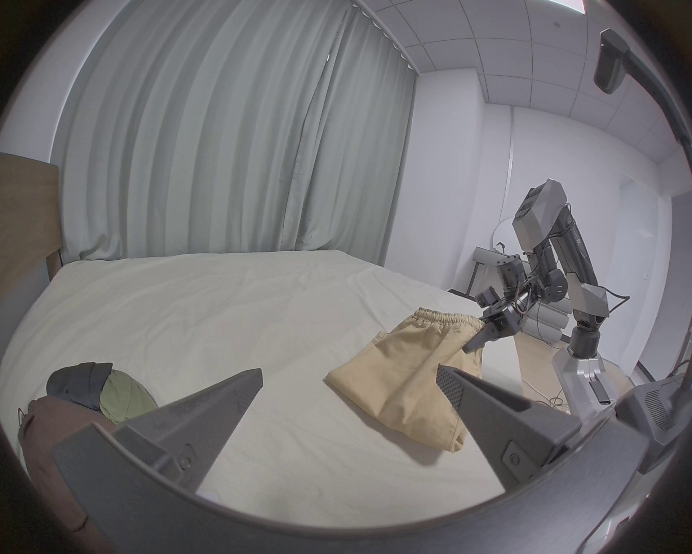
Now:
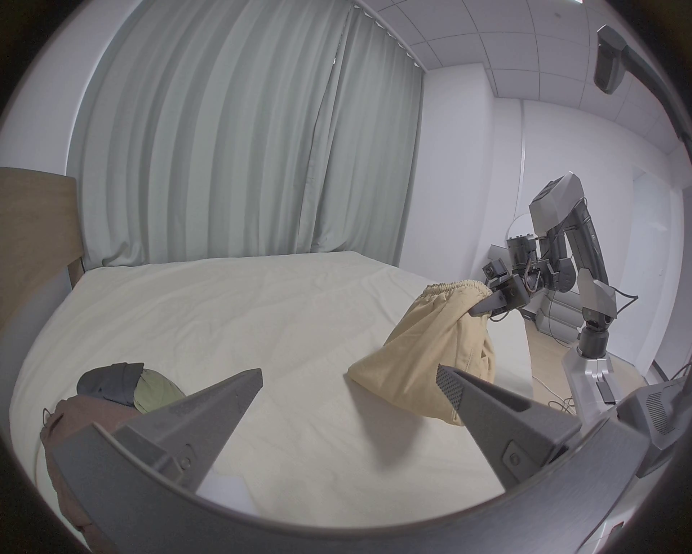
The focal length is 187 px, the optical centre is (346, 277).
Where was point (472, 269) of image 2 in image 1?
[457, 269]
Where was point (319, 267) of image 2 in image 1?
[303, 264]
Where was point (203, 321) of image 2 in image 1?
[177, 319]
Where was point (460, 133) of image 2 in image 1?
[449, 136]
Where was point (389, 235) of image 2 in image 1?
[375, 235]
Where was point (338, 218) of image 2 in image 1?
[324, 216]
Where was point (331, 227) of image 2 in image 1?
[317, 225]
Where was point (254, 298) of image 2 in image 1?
[233, 296]
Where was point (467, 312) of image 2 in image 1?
moved
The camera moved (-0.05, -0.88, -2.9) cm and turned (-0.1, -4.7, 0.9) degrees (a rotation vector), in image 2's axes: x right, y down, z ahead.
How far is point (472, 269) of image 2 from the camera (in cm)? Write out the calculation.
Match in image 1: (457, 269)
Lens distortion: too large to triangulate
Depth: about 220.0 cm
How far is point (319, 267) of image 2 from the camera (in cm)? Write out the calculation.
Match in image 1: (303, 264)
Lens distortion: small
Corrected for the turn = (303, 264) rotated by (0.1, 4.7, -0.9) degrees = (319, 264)
Shift in y = 264 - 267 = -3 px, too small to triangulate
Depth: about 111.3 cm
